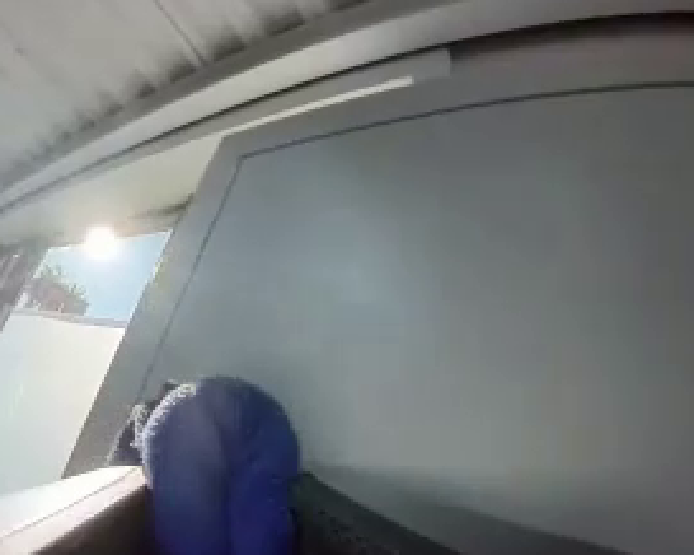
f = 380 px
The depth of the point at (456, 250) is 14.1 cm.
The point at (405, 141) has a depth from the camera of 18.2 cm.
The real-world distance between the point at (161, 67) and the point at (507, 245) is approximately 163.7 cm.
